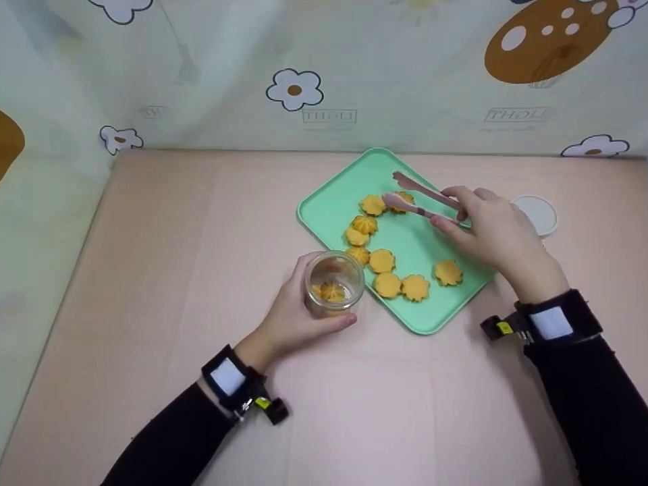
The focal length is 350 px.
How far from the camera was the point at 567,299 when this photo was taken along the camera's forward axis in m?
0.428

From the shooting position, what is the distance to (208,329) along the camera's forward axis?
54.6 centimetres

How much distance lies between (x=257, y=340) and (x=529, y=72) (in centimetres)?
51.8

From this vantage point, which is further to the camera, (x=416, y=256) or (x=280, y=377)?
(x=416, y=256)

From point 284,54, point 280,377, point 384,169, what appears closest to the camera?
point 284,54

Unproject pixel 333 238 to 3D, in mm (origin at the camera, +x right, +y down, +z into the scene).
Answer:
(15, -8, 609)

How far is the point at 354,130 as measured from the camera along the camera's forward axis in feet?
2.073

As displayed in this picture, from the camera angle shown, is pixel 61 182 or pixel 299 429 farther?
pixel 61 182

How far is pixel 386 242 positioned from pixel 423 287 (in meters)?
0.093

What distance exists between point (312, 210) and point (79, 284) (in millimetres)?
419

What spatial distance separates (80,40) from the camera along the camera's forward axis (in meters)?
0.463

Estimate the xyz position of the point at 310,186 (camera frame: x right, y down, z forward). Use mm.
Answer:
(-26, -105, 651)

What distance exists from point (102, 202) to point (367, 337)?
1.793 ft

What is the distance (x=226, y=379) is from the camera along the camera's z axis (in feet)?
1.469

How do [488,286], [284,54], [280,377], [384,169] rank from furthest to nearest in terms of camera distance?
[384,169] > [488,286] > [280,377] > [284,54]

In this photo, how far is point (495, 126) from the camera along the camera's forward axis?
1.985 feet

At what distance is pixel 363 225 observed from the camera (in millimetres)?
596

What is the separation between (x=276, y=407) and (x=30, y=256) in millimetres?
455

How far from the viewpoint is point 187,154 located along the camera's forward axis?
0.696 metres

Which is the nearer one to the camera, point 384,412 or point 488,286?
point 384,412

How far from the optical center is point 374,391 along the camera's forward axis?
508mm

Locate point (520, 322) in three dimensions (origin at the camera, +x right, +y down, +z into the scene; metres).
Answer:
(0.241, 0.098, 0.458)

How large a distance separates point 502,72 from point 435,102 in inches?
3.83
